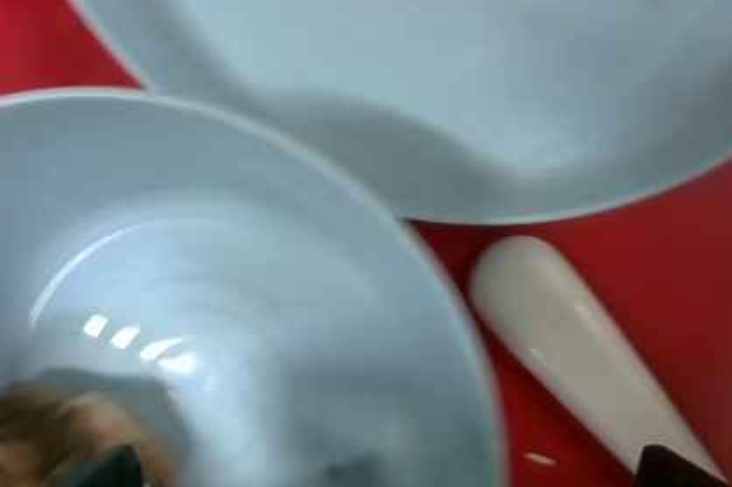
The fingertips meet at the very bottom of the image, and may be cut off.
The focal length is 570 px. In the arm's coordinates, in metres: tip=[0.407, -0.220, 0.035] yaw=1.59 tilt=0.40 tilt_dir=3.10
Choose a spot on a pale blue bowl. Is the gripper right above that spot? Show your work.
Pale blue bowl: pixel (270, 307)
Where the gripper would land: (385, 425)
Offset right in the picture ≈ -0.025 m
Offset up in the picture ≈ 0.024 m
Picture right, in the arm's axes = (cos(yaw), sin(yaw)) = (cos(1.59), sin(1.59)) = (-0.019, 1.000)
Picture up, in the arm's axes = (-sin(yaw), cos(yaw)) = (-1.000, -0.019)
Move = offset right × picture right + offset up × picture up = -0.025 × (-0.019, 1.000) + 0.024 × (-1.000, -0.019) = (-0.024, -0.025) m
Target = tip + move = (0.407, -0.220) + (-0.024, -0.025) = (0.383, -0.245) m
Length of the move = √((-0.024)² + (-0.025)²) = 0.035 m
Lined up (within 0.02 m)? 0.035 ≥ 0.02, so no
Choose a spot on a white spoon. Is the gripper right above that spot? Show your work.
White spoon: pixel (585, 368)
Where the gripper would land: (385, 425)
Offset right in the picture ≈ 0.045 m
Offset up in the picture ≈ 0.010 m
Picture right, in the arm's axes = (cos(yaw), sin(yaw)) = (cos(1.59), sin(1.59)) = (-0.019, 1.000)
Picture up, in the arm's axes = (-sin(yaw), cos(yaw)) = (-1.000, -0.019)
Move = offset right × picture right + offset up × picture up = 0.045 × (-0.019, 1.000) + 0.010 × (-1.000, -0.019) = (-0.011, 0.045) m
Target = tip + move = (0.407, -0.220) + (-0.011, 0.045) = (0.396, -0.175) m
Length of the move = √((-0.011)² + 0.045²) = 0.046 m
Lined up (within 0.02 m)? 0.046 ≥ 0.02, so no
